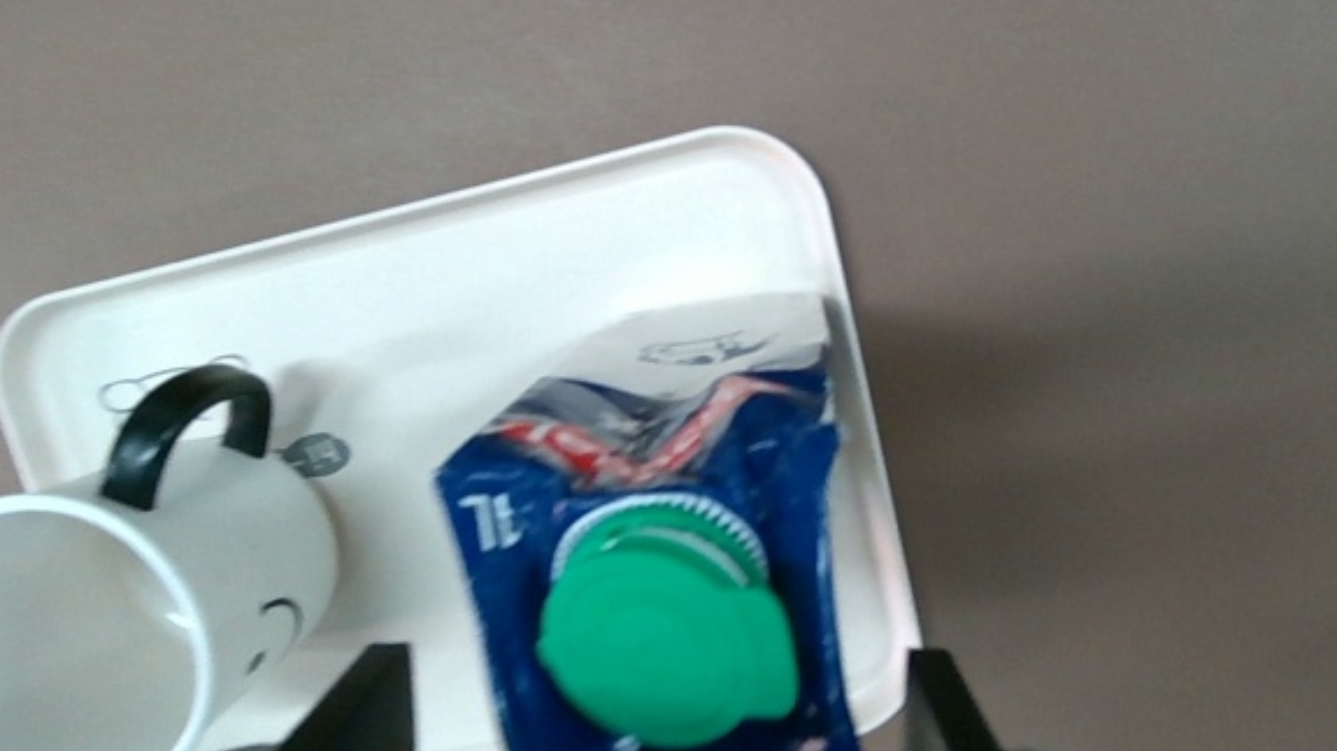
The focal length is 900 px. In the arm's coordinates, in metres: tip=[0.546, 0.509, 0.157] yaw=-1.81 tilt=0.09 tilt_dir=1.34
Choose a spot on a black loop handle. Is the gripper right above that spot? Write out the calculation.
Black loop handle: pixel (154, 426)
Going straight down, the gripper lands at: (667, 677)
Gap right in the picture ~ -0.167 m
Gap up in the picture ~ 0.027 m
Picture right, in the arm's axes = (cos(yaw), sin(yaw)) = (cos(-1.81), sin(-1.81)) = (-0.237, -0.972)
Picture up, in the arm's axes = (-sin(yaw), cos(yaw)) = (0.972, -0.237)
Move = gap right * picture right + gap up * picture up = -0.167 * (-0.237, -0.972) + 0.027 * (0.972, -0.237) = (0.066, 0.156) m
New position = tip + move = (0.546, 0.509) + (0.066, 0.156) = (0.612, 0.665) m
Distance to move = sqrt(0.066**2 + 0.156**2) = 0.169 m
Lined up (within 0.02 m)? 0.169 >= 0.02, so no
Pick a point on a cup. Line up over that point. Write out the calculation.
Cup: pixel (133, 608)
Going straight down, the gripper lands at: (667, 677)
Gap right in the picture ~ -0.221 m
Gap up in the picture ~ -0.052 m (measured in the arm's xy plane; from this camera angle, the point appears above the landing spot)
Picture right, in the arm's axes = (cos(yaw), sin(yaw)) = (cos(-1.81), sin(-1.81)) = (-0.237, -0.972)
Picture up, in the arm's axes = (-sin(yaw), cos(yaw)) = (0.972, -0.237)
Move = gap right * picture right + gap up * picture up = -0.221 * (-0.237, -0.972) + (-0.052) * (0.972, -0.237) = (0.002, 0.227) m
New position = tip + move = (0.546, 0.509) + (0.002, 0.227) = (0.548, 0.736) m
Distance to move = sqrt(0.002**2 + 0.227**2) = 0.227 m
Already lined up (within 0.02 m)? 0.227 >= 0.02, so no
